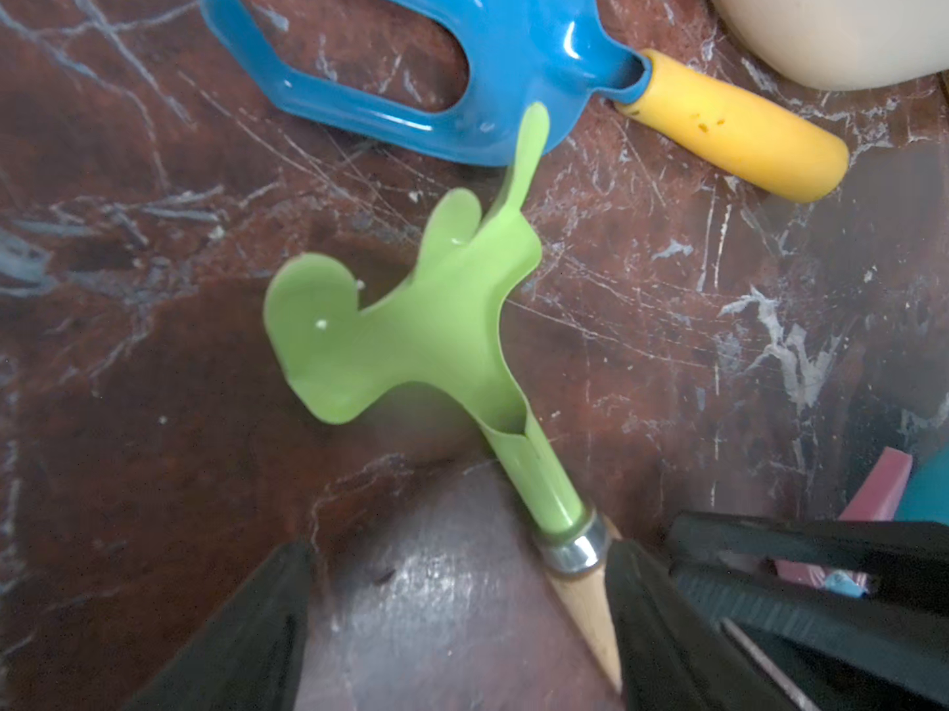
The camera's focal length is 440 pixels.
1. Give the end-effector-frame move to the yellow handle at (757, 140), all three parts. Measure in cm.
I'd say 10.2 cm to the right, 7.0 cm up and 9.5 cm forward.
